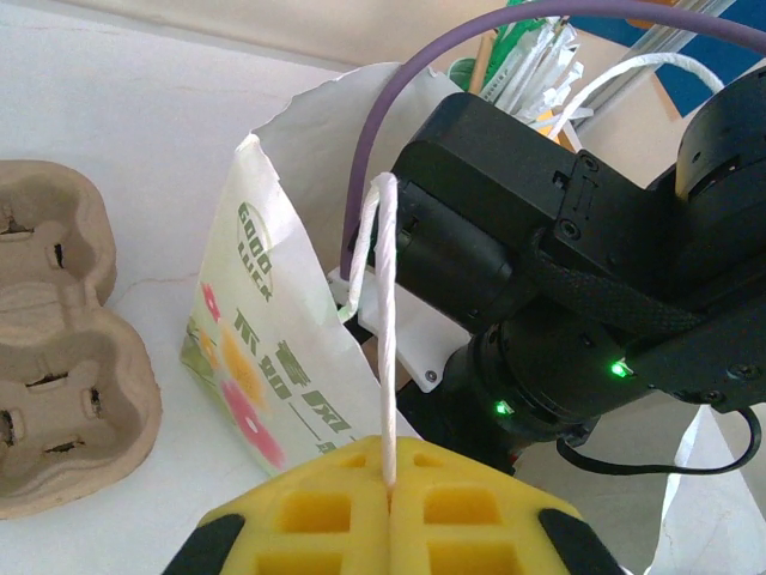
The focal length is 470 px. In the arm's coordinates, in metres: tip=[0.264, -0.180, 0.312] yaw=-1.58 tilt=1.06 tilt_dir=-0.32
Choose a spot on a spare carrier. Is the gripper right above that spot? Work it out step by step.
Spare carrier: pixel (54, 359)
Going straight down, the gripper lands at: (191, 534)
Error right in the image ~ -0.103 m
Error up in the image ~ 0.090 m
Image right, in the arm's axes = (cos(yaw), sin(yaw)) = (cos(-1.58), sin(-1.58)) = (-0.009, -1.000)
Image up, in the arm's axes = (-sin(yaw), cos(yaw)) = (1.000, -0.009)
Move = error right * image right + error up * image up = -0.103 * (-0.009, -1.000) + 0.090 * (1.000, -0.009) = (0.091, 0.102) m
Target = tip + move = (0.264, -0.180) + (0.091, 0.102) = (0.355, -0.078) m
Distance to move = sqrt(0.091**2 + 0.102**2) = 0.137 m
Lined up (within 0.02 m)? 0.137 >= 0.02, so no
